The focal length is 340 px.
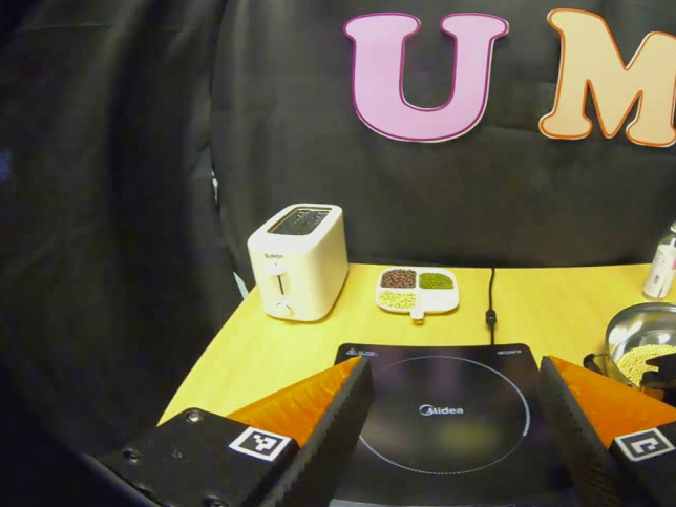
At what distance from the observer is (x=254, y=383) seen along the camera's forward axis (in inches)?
17.59

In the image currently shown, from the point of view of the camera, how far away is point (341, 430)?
106 millimetres

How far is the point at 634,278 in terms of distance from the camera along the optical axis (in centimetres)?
53.7

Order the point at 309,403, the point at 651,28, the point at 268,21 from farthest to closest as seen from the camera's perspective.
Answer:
the point at 268,21, the point at 651,28, the point at 309,403

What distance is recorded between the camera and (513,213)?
601mm

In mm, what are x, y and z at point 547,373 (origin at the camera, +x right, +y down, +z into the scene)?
(86, 64, 119)

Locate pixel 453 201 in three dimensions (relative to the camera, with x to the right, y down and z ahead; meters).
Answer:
(0.230, -0.119, 0.634)

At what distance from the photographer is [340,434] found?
0.343ft

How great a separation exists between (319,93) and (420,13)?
10.74 inches

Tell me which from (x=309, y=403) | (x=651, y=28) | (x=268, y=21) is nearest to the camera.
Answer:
(x=309, y=403)

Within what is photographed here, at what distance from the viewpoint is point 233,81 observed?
0.67m

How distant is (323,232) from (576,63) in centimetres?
58.7

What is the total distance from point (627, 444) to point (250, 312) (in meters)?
0.61

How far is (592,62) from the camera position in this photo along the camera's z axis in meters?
0.39

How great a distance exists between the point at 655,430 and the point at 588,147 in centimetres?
64.6

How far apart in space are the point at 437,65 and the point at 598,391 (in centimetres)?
62.8

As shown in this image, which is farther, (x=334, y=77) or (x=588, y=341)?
(x=334, y=77)

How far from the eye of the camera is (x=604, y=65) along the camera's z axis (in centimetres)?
37.7

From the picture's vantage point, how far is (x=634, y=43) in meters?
0.33

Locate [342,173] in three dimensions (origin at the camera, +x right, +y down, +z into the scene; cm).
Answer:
(0.5, -18.5, 68.5)

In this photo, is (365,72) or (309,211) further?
(309,211)

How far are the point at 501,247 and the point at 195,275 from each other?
28.71 inches

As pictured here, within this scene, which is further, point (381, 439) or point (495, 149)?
point (495, 149)
